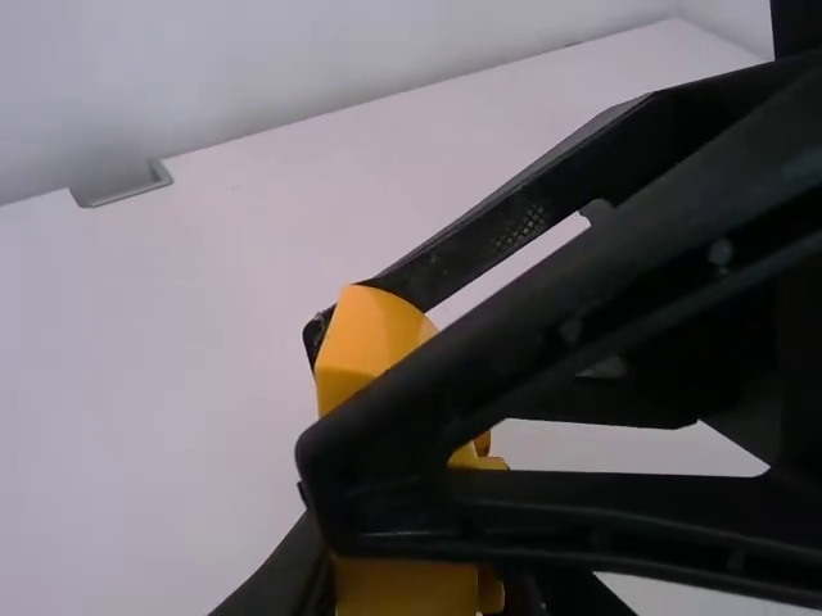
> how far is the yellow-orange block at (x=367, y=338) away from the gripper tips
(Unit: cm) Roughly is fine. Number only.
4
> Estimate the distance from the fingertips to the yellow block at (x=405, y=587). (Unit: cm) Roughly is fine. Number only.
2
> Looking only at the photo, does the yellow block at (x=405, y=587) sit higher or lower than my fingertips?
lower
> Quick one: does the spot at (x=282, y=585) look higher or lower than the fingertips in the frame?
lower
